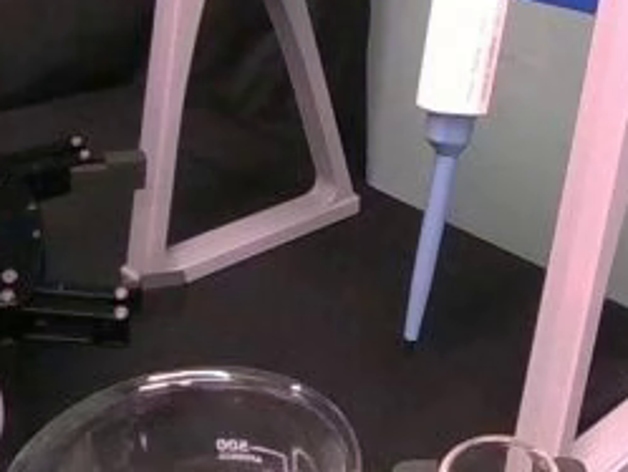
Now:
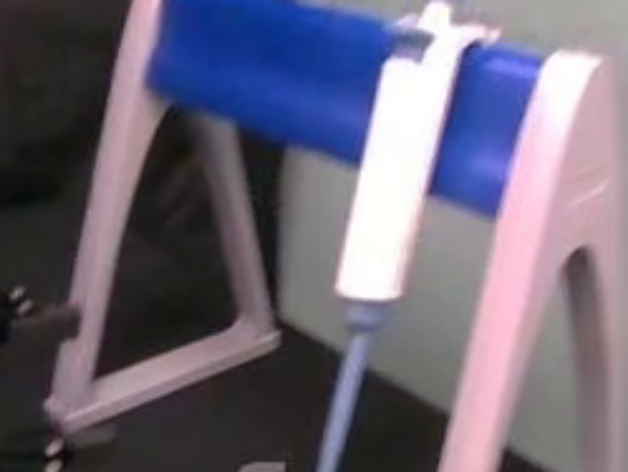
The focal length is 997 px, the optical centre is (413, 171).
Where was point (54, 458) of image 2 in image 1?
[122, 302]
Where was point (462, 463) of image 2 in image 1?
[567, 288]
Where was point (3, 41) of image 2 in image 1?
out of view
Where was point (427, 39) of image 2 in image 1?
out of view
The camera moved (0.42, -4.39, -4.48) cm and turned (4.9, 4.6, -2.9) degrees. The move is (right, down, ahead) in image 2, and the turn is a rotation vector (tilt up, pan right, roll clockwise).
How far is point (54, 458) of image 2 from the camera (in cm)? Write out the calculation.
Same point in image 1: (122, 302)
Lens distortion: small
Corrected for the turn = (122, 302) rotated by (-4.9, -4.6, 2.9) degrees = (19, 377)
Disparity in y = 377 - 458 = -81 px
Pixels from centre = 377 - 171 = 206 px
Depth = (focal length · move down - pixels from centre · move ahead) / disparity = (997 · (-4.39) - 206 · (-4.48)) / (-81) = (-4376.83 - (-922.88)) / (-81) = -3453.95 / (-81) = 42.6 cm
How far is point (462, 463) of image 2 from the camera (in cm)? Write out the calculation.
Same point in image 1: (567, 288)
Lens distortion: small
Corrected for the turn = (567, 288) rotated by (-4.9, -4.6, 2.9) degrees = (479, 380)
Disparity in y = 380 - 463 = -83 px
Pixels from centre = 380 - 171 = 209 px
Depth = (focal length · move down - pixels from centre · move ahead) / disparity = (997 · (-4.39) - 209 · (-4.48)) / (-83) = (-4376.83 - (-936.32)) / (-83) = -3440.51 / (-83) = 41.5 cm
